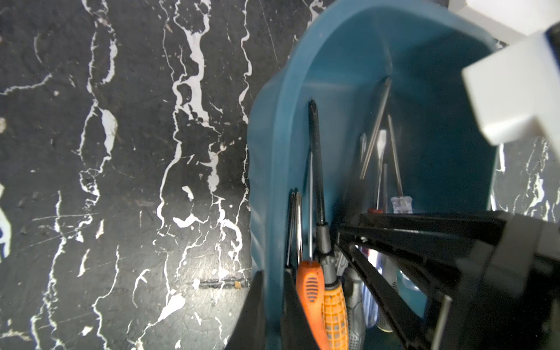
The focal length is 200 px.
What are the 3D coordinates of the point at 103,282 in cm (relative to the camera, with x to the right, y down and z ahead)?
(-11.9, 7.2, 13.6)

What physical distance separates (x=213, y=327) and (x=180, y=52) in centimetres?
19.9

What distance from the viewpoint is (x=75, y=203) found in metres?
0.128

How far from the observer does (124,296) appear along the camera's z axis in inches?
5.51

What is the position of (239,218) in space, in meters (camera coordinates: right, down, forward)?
(-0.029, 0.035, 0.158)

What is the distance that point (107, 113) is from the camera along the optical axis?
0.129m

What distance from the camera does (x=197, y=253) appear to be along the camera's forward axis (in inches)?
5.95

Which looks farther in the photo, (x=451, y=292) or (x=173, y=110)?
(x=173, y=110)

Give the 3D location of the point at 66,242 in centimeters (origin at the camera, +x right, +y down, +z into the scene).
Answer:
(-13.7, 4.4, 12.8)

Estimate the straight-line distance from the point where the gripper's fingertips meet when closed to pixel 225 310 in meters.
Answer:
0.095

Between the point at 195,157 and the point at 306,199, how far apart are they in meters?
0.090

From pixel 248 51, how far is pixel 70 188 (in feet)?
0.494

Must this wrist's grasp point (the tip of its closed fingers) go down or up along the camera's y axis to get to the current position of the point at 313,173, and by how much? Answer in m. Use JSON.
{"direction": "up", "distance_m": 0.049}

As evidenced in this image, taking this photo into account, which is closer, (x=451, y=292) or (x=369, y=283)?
(x=451, y=292)

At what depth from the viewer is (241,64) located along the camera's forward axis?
0.493 ft

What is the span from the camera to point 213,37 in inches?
5.65

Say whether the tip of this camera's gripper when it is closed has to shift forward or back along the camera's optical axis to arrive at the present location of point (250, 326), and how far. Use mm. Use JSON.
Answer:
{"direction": "back", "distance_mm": 34}

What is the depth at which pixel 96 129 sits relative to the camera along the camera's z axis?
0.129 metres

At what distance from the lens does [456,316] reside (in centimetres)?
8.1

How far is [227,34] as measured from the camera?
0.479ft

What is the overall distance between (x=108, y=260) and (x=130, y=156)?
0.069m

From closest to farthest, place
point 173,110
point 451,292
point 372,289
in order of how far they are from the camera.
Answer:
point 451,292
point 372,289
point 173,110

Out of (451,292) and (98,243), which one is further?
(98,243)

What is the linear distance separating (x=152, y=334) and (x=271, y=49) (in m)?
0.225

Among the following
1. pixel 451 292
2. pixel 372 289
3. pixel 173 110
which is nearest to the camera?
pixel 451 292

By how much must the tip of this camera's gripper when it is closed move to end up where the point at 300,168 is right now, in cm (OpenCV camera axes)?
(2.0, -5.3, 6.1)
